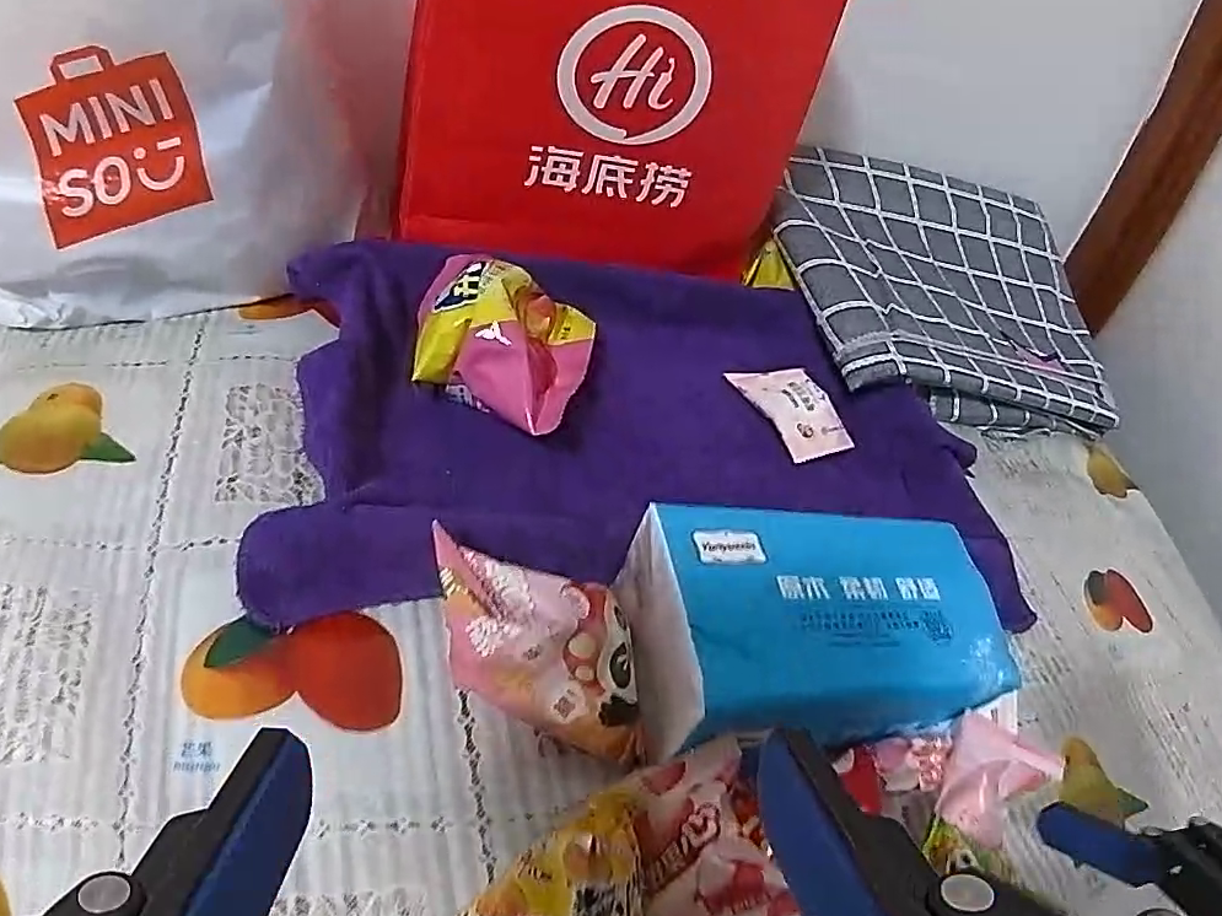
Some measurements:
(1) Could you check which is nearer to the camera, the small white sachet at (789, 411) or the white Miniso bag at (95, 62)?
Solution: It's the white Miniso bag.
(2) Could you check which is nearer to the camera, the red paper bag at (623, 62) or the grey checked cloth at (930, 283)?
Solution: It's the red paper bag.
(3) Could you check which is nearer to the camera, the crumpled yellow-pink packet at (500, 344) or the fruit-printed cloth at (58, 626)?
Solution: It's the fruit-printed cloth.
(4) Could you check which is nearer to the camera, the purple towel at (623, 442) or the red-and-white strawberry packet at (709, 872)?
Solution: It's the red-and-white strawberry packet.
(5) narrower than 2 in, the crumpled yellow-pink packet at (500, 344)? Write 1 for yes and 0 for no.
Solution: 0
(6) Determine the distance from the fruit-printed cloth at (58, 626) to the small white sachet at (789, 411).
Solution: Around 37.7 cm.
